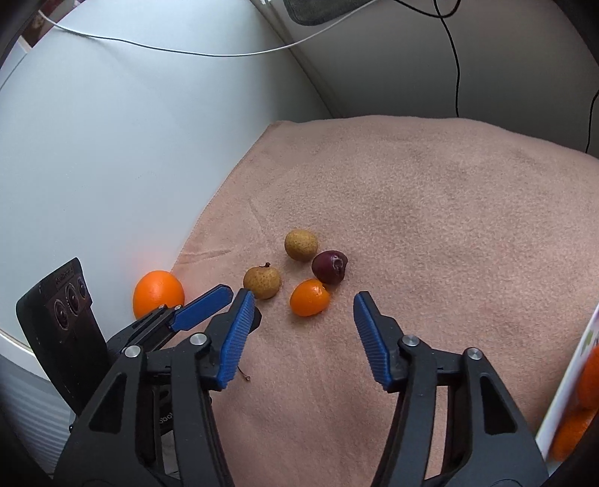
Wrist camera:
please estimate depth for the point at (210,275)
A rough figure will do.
24 cm.
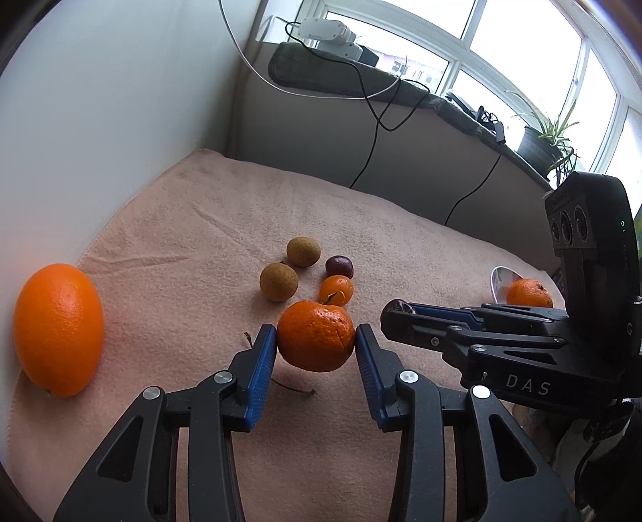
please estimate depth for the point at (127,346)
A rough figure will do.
11 cm.
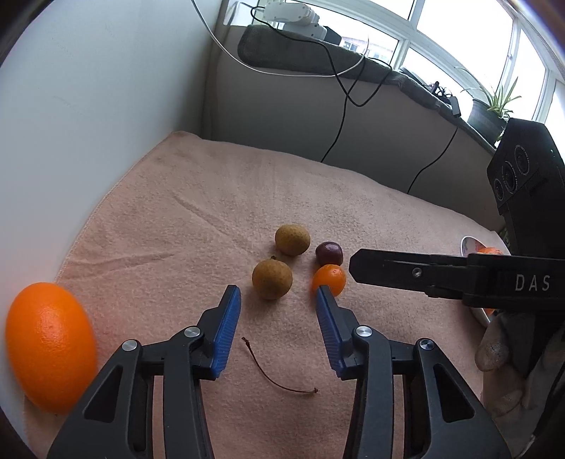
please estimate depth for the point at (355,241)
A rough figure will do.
21 cm.
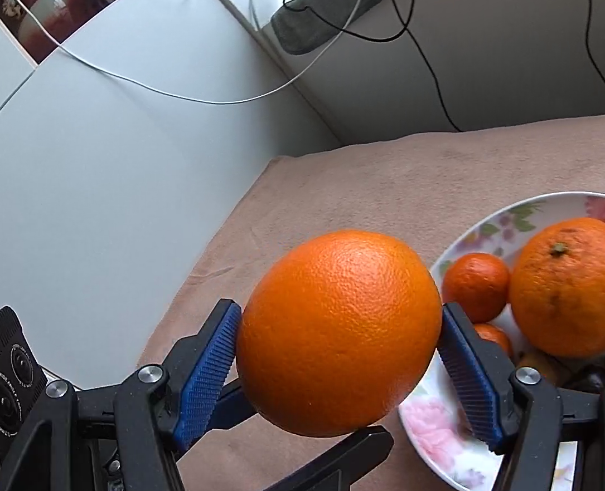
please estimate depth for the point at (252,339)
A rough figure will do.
10 cm.
